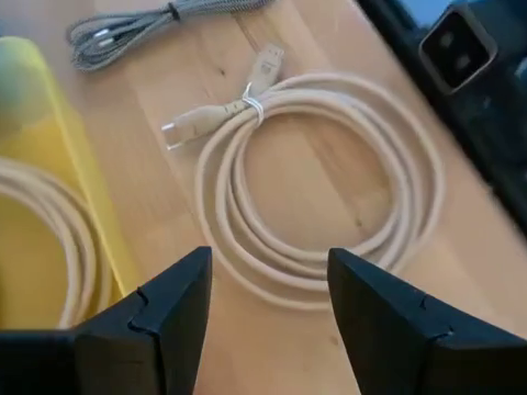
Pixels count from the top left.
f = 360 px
* **the USB plug at 266,64 vertical displacement from end effector boresight, wrist camera:** 6cm up
* **the USB plug at 266,64 ahead of fingertips along the gripper's pointing direction:** 18cm
